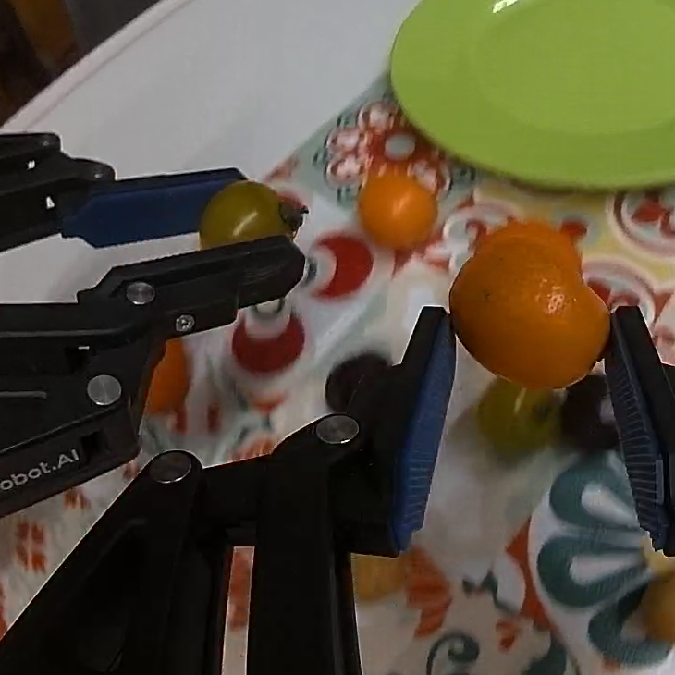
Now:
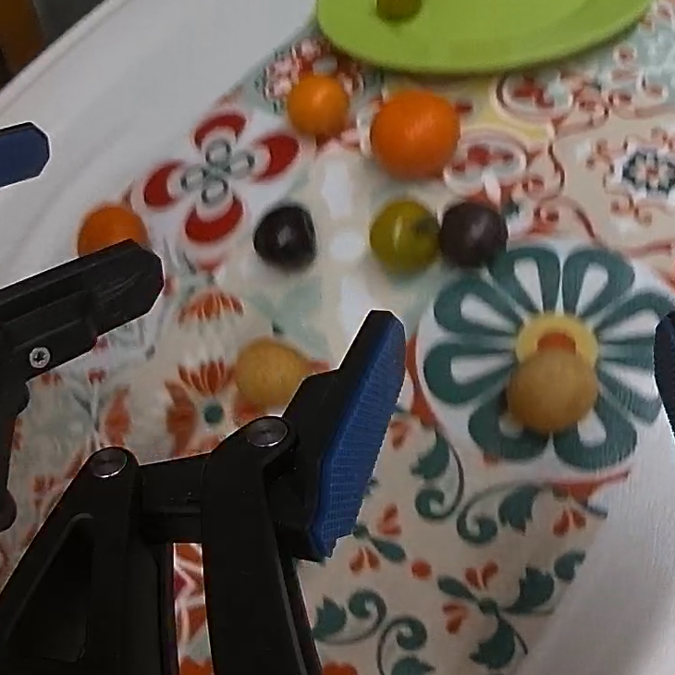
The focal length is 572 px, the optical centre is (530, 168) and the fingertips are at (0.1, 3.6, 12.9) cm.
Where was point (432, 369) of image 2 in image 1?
[547, 566]
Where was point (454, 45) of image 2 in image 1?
[562, 145]
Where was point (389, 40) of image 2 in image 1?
[484, 131]
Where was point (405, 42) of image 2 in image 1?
[503, 137]
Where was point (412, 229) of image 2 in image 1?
[533, 411]
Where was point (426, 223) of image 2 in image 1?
[549, 403]
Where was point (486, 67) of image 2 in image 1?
[605, 183]
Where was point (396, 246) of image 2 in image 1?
[511, 429]
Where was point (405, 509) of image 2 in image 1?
out of view
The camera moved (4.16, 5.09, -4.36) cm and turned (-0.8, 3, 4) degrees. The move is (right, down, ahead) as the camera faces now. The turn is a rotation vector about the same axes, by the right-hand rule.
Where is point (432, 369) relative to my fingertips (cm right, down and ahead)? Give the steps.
Same point in image 1: (547, 566)
Lens distortion: too large to triangulate
Estimated depth ~ 19.4 cm
Right of the camera ~ -3.5 cm
Down from the camera ~ 7.2 cm
From the fingertips = (right, down, depth) - fingertips = (-3.5, 7.2, 19.4) - (0.1, 3.6, 12.9) = (-3.6, 3.6, 6.5) cm
Between the fingers? no
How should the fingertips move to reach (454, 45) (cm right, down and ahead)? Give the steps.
Same point in image 1: (562, 145)
Lens distortion: small
Corrected for the turn = (562, 145) rotated by (0.8, -3, -4) degrees = (530, 136)
Shift in y = 136 - 45 = 91 px
Pixels from centre = 136 - 168 = -32 px
Depth = (focal length * move down - pixels from centre * move ahead) / shift = (572 * 5.09 - (-32) * (-4.36)) / 91 = (2911.48 - 139.52) / 91 = 2771.96 / 91 = 30.5 cm
Right of the camera ~ -4.1 cm
Down from the camera ~ -6.7 cm
From the fingertips = (right, down, depth) - fingertips = (-4.1, -6.7, 30.5) - (0.1, 3.6, 12.9) = (-4.2, -10.3, 17.6) cm
Between the fingers? no
